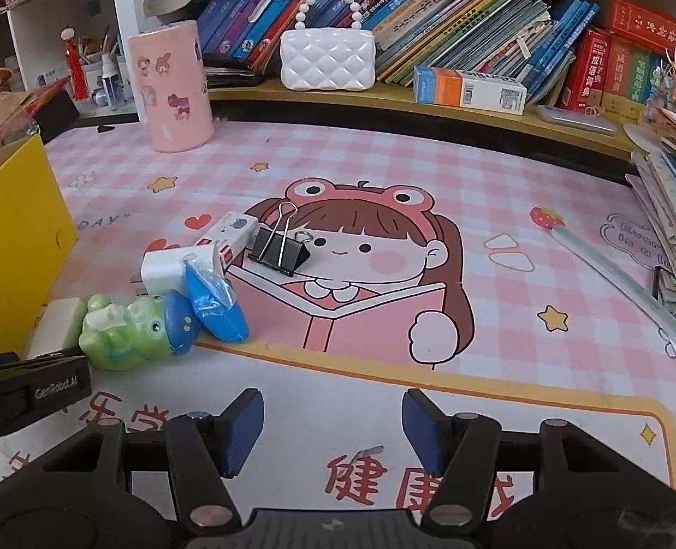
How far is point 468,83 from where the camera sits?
462mm

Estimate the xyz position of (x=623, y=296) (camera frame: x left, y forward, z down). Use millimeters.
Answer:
(-248, 290, 15)

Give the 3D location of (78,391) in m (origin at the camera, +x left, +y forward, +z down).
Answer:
(0.116, 0.150, 0.051)

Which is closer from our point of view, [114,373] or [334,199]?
[114,373]

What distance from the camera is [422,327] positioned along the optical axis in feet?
0.880

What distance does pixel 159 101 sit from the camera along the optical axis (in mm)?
432

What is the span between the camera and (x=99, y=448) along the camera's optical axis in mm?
74

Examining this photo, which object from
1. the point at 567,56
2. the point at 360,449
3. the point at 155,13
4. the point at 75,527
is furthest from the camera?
the point at 155,13

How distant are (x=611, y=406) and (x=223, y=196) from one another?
0.382 m

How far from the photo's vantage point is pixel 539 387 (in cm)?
23.0

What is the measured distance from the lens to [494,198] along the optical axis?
39.3cm

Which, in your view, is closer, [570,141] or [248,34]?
[570,141]

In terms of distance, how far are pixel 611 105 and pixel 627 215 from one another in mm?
246

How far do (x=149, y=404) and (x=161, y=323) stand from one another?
52 mm

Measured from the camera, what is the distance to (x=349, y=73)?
496 mm

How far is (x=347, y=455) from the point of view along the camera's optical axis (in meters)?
0.202

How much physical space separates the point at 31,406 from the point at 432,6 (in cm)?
59.1

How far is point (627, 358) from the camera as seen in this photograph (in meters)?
0.242

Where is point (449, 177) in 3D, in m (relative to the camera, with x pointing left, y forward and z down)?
(-0.120, 0.422, -0.106)

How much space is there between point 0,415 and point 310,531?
126 mm

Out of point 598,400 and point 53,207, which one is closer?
point 598,400

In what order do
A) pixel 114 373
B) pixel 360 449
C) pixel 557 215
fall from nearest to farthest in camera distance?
pixel 360 449 < pixel 114 373 < pixel 557 215

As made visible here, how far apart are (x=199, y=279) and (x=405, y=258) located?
0.161 metres
